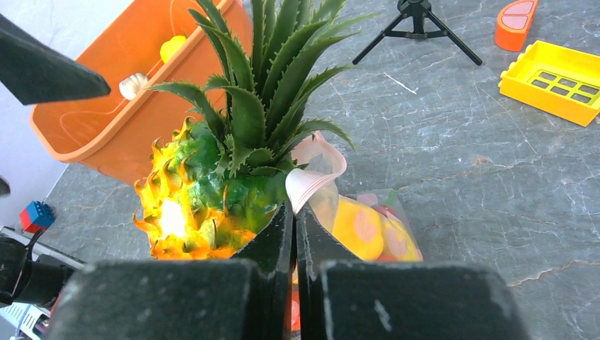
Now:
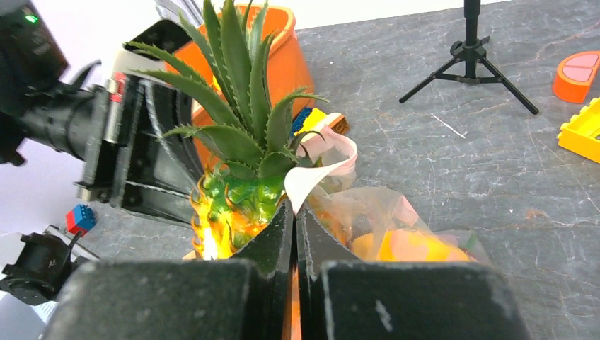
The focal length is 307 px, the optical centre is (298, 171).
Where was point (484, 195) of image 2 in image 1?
[435, 148]
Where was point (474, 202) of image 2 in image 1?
[426, 155]
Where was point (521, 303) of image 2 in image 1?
[470, 243]
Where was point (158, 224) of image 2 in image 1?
[122, 212]
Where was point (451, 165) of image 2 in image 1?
[405, 121]
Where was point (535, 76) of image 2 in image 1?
[478, 27]
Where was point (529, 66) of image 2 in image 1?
[473, 17]
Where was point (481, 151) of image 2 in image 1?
[431, 106]
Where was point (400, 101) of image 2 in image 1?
[353, 63]
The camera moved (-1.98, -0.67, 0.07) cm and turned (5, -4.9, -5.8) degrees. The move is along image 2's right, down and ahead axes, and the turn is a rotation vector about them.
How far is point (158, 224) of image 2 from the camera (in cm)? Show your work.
In image 1: (122, 212)
Lens distortion: small
With the camera's turn undone = (122, 212) rotated by (-5, 4.9, 5.8) degrees = (149, 221)
Parallax in x = 149 - 158 = -9 px, too small to triangulate
Depth by eye ≈ 58.1 cm
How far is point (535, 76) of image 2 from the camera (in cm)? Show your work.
In image 1: (478, 27)
Lens distortion: small
With the camera's turn undone = (478, 27) rotated by (-5, 4.9, 5.8) degrees = (521, 72)
Parallax in x = 521 - 535 = -14 px
Pixels from centre = 521 - 298 = 223 px
Depth = (focal length · move right - pixels from centre · move ahead) / parallax = (307 · (-1.98) - 223 · 0.07) / (-14) = (-607.86 - 15.61) / (-14) = -623.47 / (-14) = 44.5 cm
